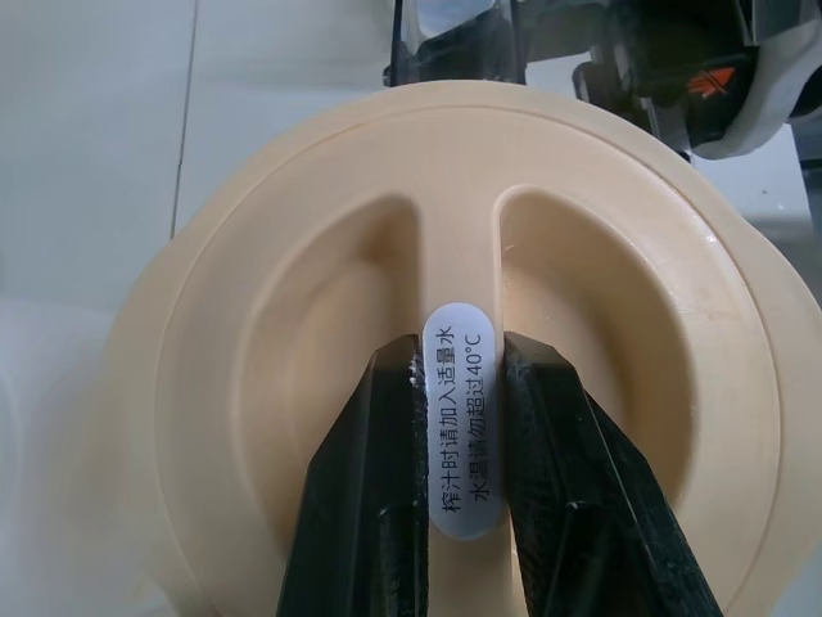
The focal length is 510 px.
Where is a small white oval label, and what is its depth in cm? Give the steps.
Pixel: (459, 418)
Endpoints: (457, 302), (468, 538)
Span in the image = √((468 − 457)² + (538 − 302)²) = 236 px
Actual span ≈ 4.1 cm
Depth = focal length × actual span ÷ span in the image = 510 × 4.1 ÷ 236 = 8.9 cm
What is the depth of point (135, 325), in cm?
9.7
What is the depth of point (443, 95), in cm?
10.8
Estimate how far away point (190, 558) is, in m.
0.087
